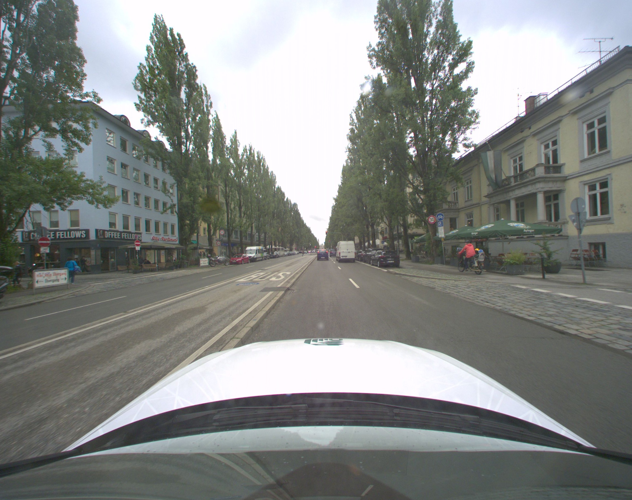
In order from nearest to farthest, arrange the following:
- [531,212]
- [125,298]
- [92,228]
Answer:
1. [125,298]
2. [531,212]
3. [92,228]

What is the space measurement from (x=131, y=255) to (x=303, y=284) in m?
28.9

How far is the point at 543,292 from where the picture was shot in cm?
698

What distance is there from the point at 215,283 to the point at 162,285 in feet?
10.3

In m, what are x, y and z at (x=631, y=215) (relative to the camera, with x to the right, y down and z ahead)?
(16.18, -1.71, 12.30)

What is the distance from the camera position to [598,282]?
8.43m

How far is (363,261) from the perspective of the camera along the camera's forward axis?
2742cm

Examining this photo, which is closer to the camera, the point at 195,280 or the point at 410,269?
the point at 195,280

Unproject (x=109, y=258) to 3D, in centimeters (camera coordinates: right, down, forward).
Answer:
(-2605, 119, 2915)

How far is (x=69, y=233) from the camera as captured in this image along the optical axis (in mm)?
23157

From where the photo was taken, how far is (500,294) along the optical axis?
7069 mm

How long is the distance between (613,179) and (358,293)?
1647cm

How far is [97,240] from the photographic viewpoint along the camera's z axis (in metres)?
23.4

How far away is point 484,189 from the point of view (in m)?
23.4

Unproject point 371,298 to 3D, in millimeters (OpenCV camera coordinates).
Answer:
(1585, 1513, 7268)

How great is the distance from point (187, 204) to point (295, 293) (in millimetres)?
23469

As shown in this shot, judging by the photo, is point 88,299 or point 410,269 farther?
point 410,269

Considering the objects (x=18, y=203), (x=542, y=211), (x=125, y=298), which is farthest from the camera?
(x=542, y=211)

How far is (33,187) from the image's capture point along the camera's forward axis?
11.0 metres

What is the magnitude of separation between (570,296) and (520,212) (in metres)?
17.3

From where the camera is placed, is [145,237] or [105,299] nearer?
[105,299]

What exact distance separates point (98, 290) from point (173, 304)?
8608 mm

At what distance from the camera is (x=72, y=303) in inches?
335
